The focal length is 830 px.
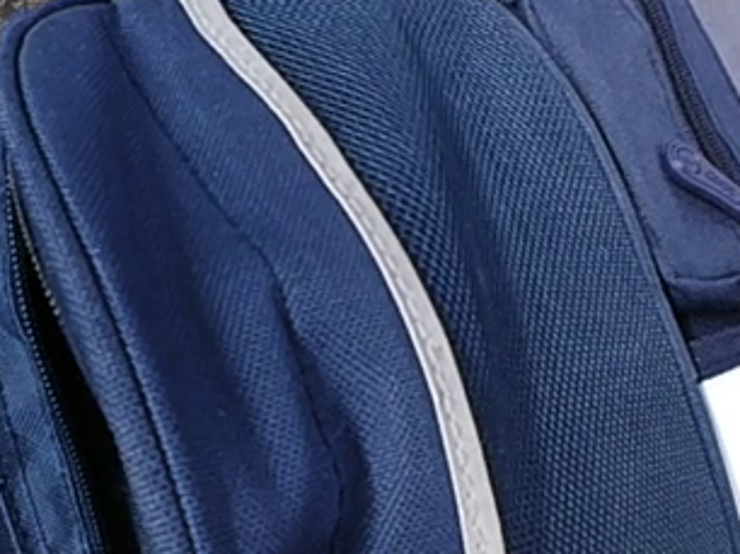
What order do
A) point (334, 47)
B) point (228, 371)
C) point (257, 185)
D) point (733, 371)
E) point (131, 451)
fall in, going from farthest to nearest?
point (733, 371), point (334, 47), point (257, 185), point (228, 371), point (131, 451)

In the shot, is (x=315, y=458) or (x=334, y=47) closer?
(x=315, y=458)

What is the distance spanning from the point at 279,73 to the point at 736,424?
0.491ft

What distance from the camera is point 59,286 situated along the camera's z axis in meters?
0.097

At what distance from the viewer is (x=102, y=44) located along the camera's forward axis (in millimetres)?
134

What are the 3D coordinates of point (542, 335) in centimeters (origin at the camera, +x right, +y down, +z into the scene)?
(3.6, 1.2, 16.9)

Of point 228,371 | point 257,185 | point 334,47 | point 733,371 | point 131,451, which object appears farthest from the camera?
point 733,371

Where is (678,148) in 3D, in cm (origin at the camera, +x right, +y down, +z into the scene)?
(8.8, -3.5, 22.4)

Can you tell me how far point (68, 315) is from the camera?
9.6cm

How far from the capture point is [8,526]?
14.0 centimetres

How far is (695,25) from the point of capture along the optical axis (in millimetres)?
243

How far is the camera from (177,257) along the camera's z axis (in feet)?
0.383

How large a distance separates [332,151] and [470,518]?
0.067 m

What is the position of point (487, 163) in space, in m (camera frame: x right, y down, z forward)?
(0.025, -0.024, 0.175)

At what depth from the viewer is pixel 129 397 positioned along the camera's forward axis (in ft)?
0.299

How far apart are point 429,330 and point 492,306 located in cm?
3.6

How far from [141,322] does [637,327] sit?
115mm

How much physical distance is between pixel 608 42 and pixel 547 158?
0.071 meters

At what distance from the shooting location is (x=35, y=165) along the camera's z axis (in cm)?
10.3

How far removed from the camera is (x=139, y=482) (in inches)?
3.44

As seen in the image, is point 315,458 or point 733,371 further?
point 733,371
